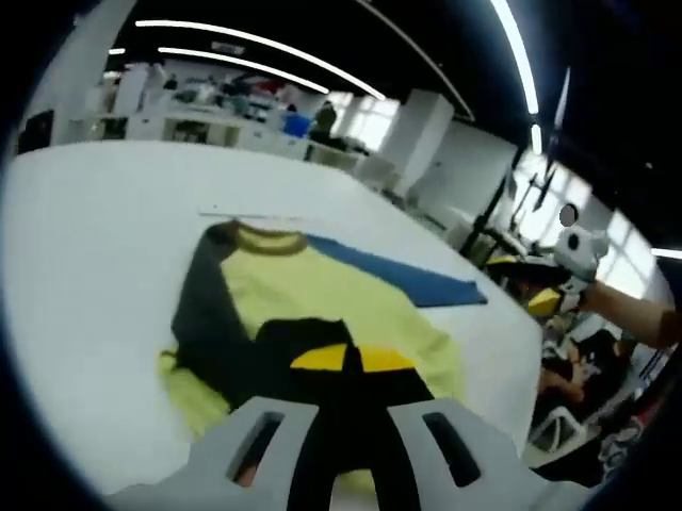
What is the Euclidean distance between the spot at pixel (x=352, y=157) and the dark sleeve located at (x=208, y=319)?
2.74m
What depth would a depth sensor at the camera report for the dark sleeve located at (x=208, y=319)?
0.16m
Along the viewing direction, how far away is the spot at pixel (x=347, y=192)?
0.81m
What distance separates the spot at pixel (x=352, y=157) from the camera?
2.62m
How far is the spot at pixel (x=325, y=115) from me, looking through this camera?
3.90m
